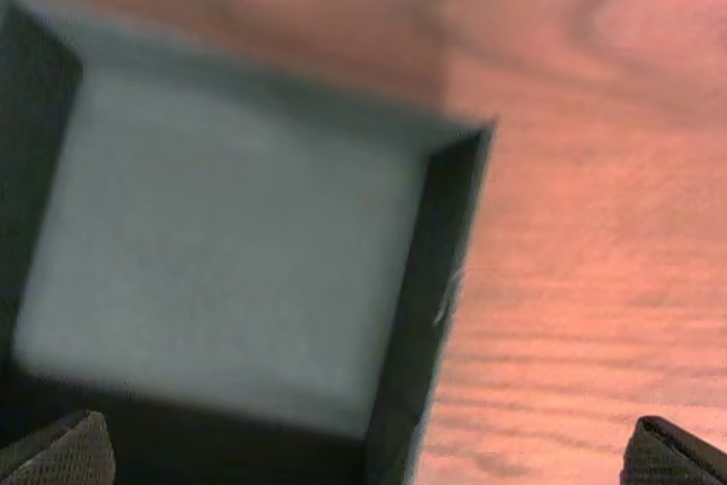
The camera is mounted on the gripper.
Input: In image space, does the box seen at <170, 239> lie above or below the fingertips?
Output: above
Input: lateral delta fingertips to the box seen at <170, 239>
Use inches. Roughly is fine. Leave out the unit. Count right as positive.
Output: -4
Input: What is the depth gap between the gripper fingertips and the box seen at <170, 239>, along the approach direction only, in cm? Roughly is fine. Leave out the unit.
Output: 17
